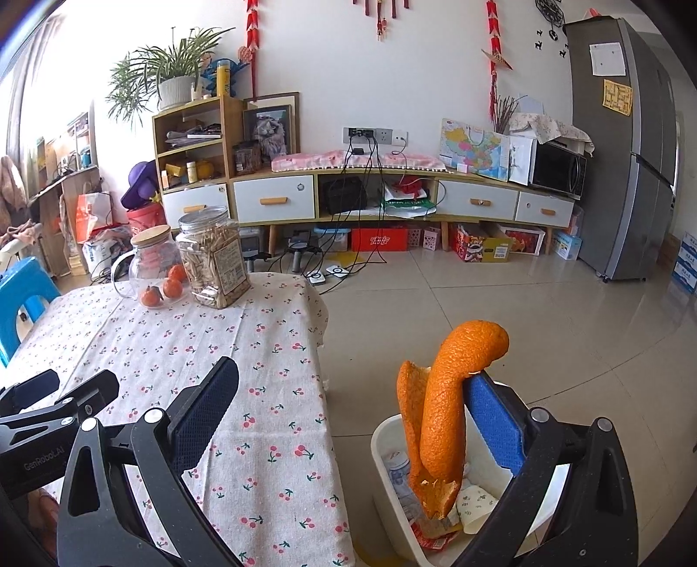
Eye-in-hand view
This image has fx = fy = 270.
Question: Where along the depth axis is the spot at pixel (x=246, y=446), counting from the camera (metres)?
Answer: About 0.215m from the camera.

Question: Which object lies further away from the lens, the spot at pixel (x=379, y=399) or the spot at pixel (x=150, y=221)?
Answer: That's the spot at pixel (x=150, y=221).

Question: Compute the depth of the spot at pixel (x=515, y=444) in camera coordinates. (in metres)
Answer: I'd say 0.058m.

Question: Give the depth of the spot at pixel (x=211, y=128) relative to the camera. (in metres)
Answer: Its depth is about 1.028m.

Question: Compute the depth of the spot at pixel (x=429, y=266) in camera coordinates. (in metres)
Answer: Close to 1.190m.

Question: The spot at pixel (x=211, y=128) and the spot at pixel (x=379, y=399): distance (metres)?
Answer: Looks like 1.351m.

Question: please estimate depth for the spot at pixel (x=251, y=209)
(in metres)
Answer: The depth is 1.124m.

